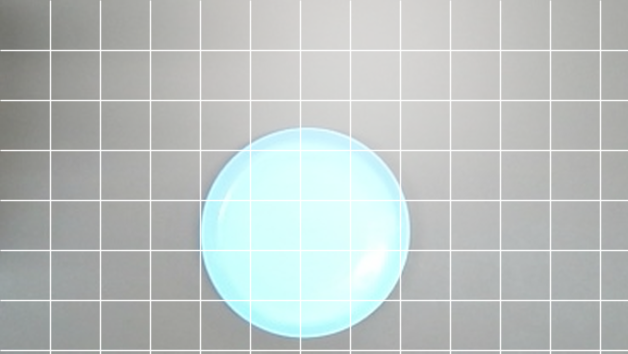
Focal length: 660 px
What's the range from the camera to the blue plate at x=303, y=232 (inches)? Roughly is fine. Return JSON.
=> {"value_in": 24}
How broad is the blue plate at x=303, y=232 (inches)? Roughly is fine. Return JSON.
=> {"value_in": 7}
